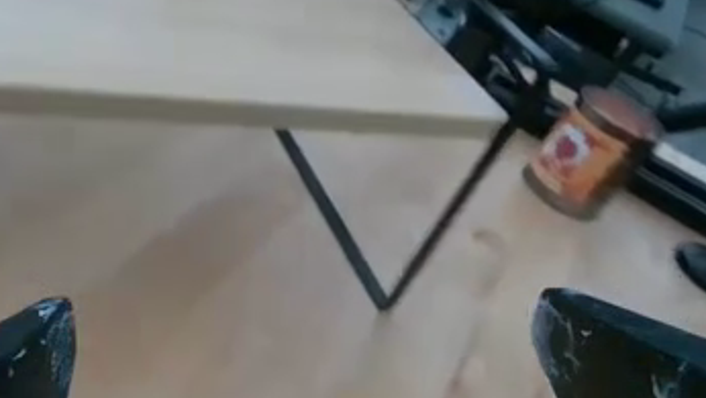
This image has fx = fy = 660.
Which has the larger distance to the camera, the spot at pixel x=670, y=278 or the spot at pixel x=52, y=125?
The spot at pixel x=670, y=278 is the more distant one.
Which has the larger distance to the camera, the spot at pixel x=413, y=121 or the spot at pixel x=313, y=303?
The spot at pixel x=313, y=303 is the more distant one.
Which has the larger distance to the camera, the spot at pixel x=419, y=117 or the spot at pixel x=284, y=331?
The spot at pixel x=284, y=331 is the more distant one.
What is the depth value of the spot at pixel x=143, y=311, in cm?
Estimated at 34.3 cm.
